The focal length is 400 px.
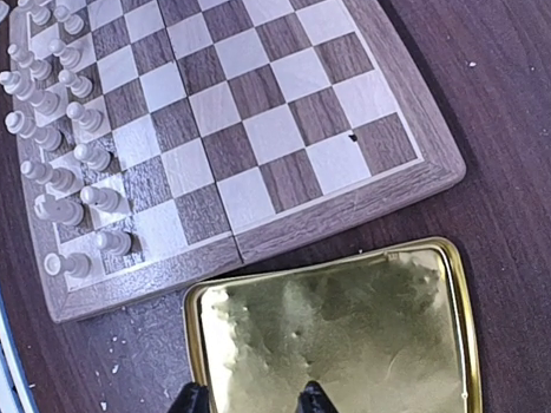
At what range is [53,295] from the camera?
241 millimetres

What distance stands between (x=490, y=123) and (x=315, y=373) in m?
0.206

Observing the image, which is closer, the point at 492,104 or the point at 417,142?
the point at 417,142

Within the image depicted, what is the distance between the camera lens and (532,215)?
239 mm

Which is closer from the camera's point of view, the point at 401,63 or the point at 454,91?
the point at 401,63

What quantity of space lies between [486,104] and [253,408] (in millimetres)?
262

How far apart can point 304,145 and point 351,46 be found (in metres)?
0.073

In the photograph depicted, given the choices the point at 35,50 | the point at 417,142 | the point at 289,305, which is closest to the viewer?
the point at 417,142

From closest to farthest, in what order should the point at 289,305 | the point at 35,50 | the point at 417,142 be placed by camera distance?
1. the point at 417,142
2. the point at 289,305
3. the point at 35,50

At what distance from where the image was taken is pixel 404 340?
0.236 meters

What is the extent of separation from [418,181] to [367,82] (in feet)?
0.222

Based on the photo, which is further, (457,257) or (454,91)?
(454,91)

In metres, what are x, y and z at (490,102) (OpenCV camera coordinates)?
(0.155, -0.072, 0.254)

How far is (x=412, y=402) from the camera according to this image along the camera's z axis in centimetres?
23.0

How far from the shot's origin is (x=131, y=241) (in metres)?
0.240

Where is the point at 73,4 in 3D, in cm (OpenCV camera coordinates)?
(-16.7, -16.9, 27.6)

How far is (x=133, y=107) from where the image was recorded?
0.253m

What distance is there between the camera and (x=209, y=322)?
250 mm

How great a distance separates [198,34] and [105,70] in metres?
0.073

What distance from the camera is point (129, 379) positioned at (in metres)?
0.252

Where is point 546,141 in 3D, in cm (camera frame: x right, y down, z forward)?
(19.9, -4.4, 24.5)

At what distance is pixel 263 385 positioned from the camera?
242 millimetres

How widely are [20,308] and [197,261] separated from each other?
0.549ft
